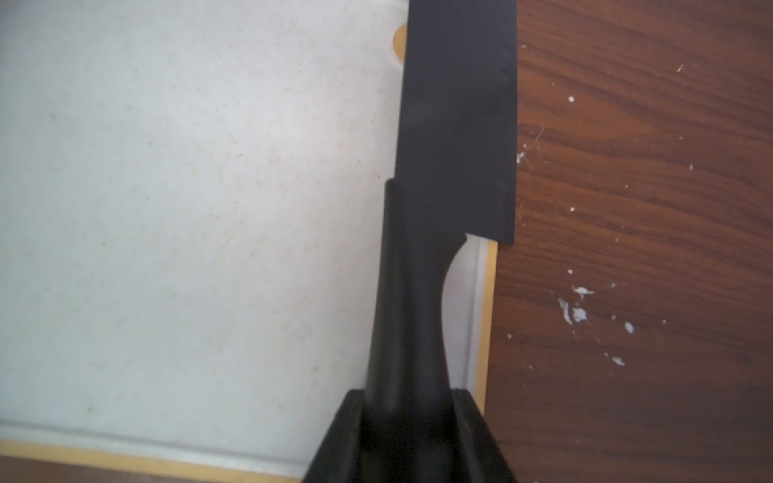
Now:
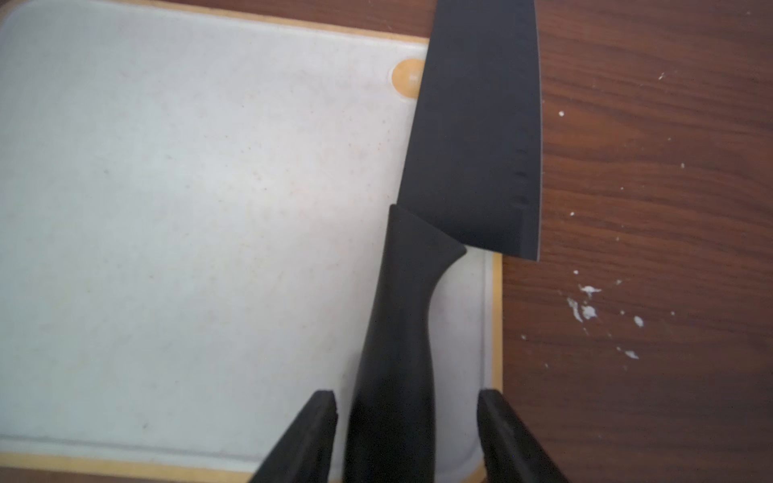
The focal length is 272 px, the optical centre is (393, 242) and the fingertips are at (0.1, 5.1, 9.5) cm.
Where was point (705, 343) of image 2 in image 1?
[695, 356]
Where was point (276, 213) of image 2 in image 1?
[252, 184]
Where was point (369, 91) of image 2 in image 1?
[366, 54]
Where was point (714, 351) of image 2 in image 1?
[703, 365]
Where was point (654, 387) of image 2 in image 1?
[637, 396]
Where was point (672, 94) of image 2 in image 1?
[689, 89]
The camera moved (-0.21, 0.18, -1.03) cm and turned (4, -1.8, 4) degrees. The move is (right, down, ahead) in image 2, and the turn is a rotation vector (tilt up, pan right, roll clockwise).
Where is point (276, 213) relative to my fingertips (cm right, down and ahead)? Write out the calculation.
In image 1: (252, 184)
Lens distortion: small
Corrected for the turn = (252, 184) rotated by (-4, 1.8, -4) degrees = (261, 214)
Shift in x = 261 - 276 = -15 px
Pixels from centre = 261 - 393 = -132 px
Depth = (focal length * move right - pixels from centre * move ahead) / shift = (272 * (-0.21) - (-132) * (-1.03)) / (-15) = (-57.12 - 135.96) / (-15) = -193.08 / (-15) = 12.9 cm
Right of the camera = (x - centre x) * depth / focal length = (276 - 393) * 12.9 / 272 = -5.5 cm
Down from the camera = (y - centre y) * depth / focal length = (213 - 242) * 12.9 / 272 = -1.4 cm
Offset = (right, down, depth) - fingertips = (-5.5, -1.4, 12.9) - (0.1, 5.1, 9.5) = (-5.6, -6.5, 3.4) cm
Is that point where the fingertips would close? no
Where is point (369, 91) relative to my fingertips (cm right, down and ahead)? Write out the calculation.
In image 1: (366, 54)
Lens distortion: small
Corrected for the turn = (366, 54) rotated by (-4, 1.8, -4) degrees = (364, 83)
Shift in y = 83 - 91 = -8 px, too small to triangulate
Depth ~ 15.1 cm
Right of the camera ~ -1.4 cm
Down from the camera ~ -7.8 cm
Offset = (right, down, depth) - fingertips = (-1.4, -7.8, 15.1) - (0.1, 5.1, 9.5) = (-1.5, -12.9, 5.6) cm
Is that point where the fingertips would close? no
